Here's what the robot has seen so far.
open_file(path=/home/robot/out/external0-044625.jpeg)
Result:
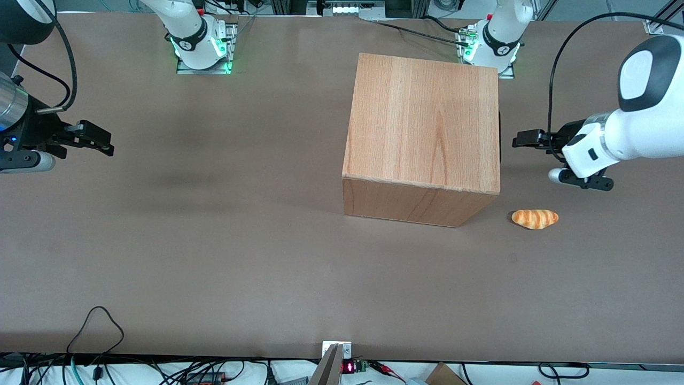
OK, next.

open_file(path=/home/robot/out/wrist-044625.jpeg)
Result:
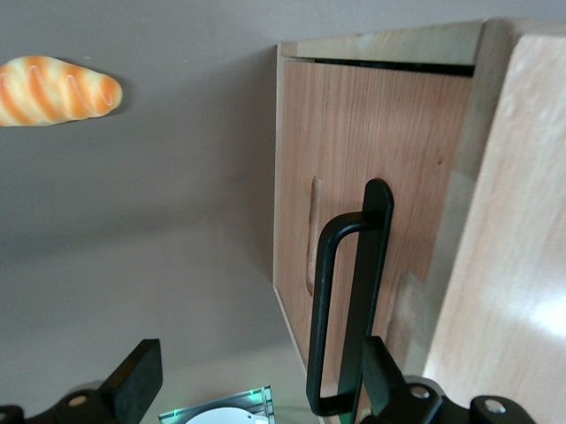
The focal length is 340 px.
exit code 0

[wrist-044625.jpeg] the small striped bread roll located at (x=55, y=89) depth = 32.4 cm.
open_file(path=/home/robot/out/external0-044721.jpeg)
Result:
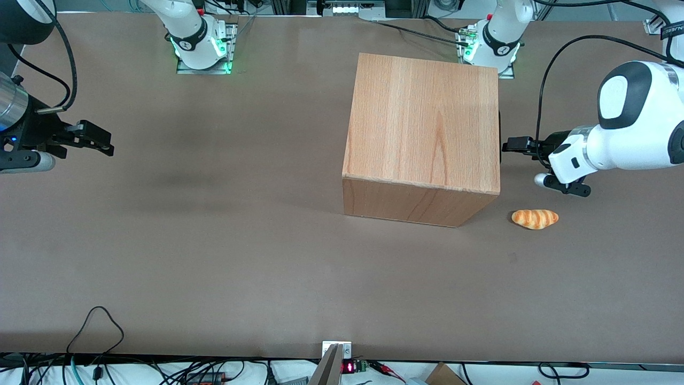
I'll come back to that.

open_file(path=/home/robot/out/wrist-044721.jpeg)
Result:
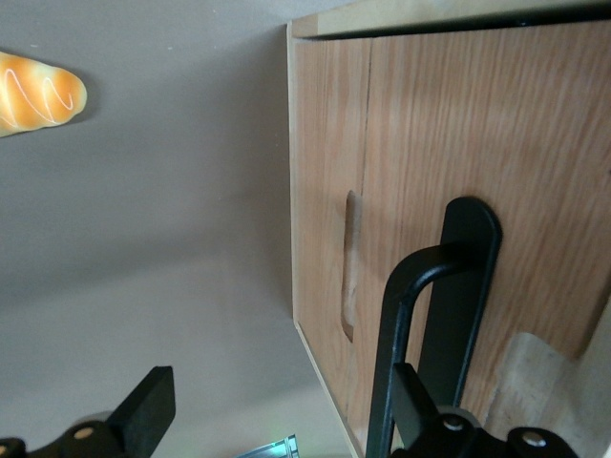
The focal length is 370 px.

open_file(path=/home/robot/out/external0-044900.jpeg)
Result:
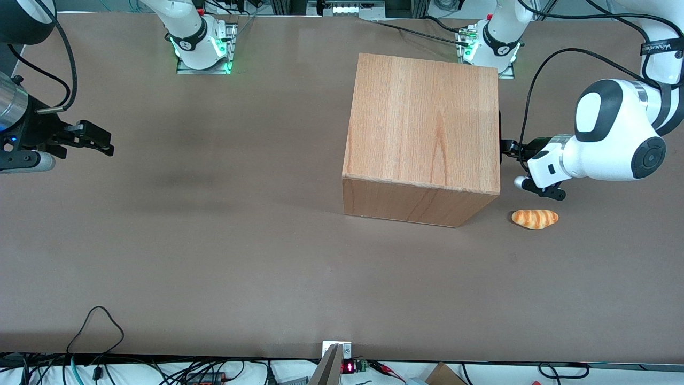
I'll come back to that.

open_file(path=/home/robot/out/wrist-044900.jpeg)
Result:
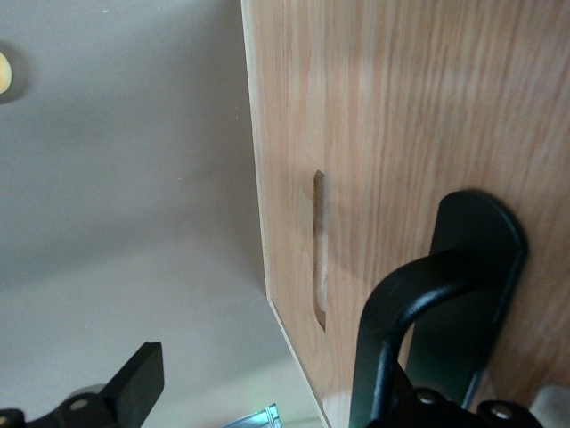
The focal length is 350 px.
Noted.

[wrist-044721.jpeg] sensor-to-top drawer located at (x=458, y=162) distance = 14.7 cm.
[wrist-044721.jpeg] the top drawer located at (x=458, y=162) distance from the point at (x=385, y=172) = 5.9 cm.
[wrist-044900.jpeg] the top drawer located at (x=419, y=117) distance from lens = 11.4 cm.
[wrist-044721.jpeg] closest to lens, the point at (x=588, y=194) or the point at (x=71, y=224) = The point at (x=588, y=194).
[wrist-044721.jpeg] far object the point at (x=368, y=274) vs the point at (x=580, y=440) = The point at (x=368, y=274).
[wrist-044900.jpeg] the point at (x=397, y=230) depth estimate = 14.0 cm.
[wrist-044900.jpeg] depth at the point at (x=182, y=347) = 42.2 cm.
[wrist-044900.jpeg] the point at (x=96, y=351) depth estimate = 38.2 cm.
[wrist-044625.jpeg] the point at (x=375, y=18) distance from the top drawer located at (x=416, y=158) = 32.0 cm.
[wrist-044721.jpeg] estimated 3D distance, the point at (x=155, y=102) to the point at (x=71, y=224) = 13.7 cm.
